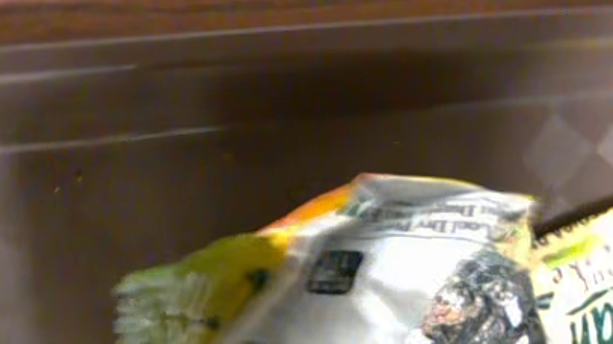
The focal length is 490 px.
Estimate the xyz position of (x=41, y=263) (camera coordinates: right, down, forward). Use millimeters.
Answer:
(-51, 18, 97)

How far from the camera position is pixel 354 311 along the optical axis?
7.7 centimetres

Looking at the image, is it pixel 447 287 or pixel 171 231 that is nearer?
pixel 447 287

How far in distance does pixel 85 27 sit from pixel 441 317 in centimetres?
8.1

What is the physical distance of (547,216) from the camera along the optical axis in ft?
0.347

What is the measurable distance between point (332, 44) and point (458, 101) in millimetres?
29

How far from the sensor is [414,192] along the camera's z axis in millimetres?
91

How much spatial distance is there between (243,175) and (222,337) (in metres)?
0.032

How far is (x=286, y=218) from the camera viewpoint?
9.5cm

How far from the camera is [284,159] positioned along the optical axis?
0.099 m

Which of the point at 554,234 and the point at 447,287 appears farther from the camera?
the point at 554,234

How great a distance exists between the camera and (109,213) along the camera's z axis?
97 mm

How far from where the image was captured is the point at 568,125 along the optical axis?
10.5 cm

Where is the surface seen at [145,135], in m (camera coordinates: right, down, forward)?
(-0.031, -0.007, 0.097)

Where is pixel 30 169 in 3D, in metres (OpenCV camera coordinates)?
(-0.052, 0.000, 0.096)

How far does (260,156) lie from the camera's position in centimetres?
9.9

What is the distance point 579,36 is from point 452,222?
5.3 centimetres

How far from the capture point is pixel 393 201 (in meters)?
0.090

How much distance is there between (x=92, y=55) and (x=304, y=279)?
56 millimetres

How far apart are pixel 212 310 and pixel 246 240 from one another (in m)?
0.014
